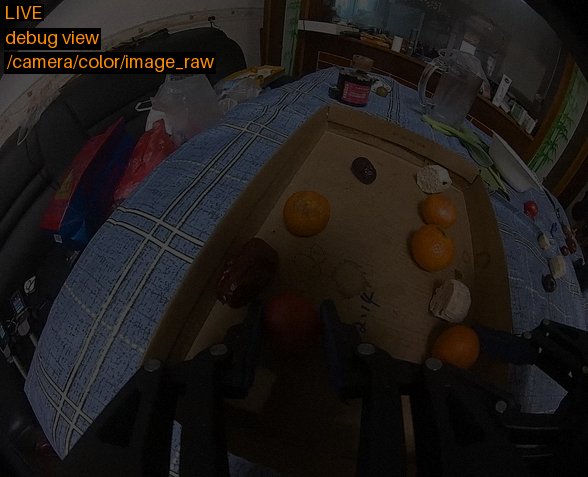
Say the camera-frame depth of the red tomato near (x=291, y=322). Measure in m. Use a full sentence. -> From the viewpoint of this photo, the red tomato near (x=291, y=322) is 0.103 m away.
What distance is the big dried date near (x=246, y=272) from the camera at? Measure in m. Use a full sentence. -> Looking through the camera, the big dried date near (x=246, y=272) is about 0.121 m away.
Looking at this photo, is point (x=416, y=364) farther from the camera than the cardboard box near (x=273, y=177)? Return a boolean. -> false
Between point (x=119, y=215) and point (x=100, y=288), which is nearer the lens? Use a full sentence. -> Comparing point (x=100, y=288) and point (x=119, y=215), the smaller distance from the camera belongs to point (x=100, y=288).
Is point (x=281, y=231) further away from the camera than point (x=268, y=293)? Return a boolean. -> true
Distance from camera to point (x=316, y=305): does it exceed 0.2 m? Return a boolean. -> false
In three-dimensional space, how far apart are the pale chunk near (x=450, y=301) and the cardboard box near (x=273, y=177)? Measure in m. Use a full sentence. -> Between the pale chunk near (x=450, y=301) and the cardboard box near (x=273, y=177), the distance is 0.152 m.
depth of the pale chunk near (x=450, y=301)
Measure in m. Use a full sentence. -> The estimated depth of the pale chunk near (x=450, y=301) from the camera is 0.117 m.
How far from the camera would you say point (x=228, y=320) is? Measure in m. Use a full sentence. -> Seen from the camera, point (x=228, y=320) lies at a depth of 0.126 m.
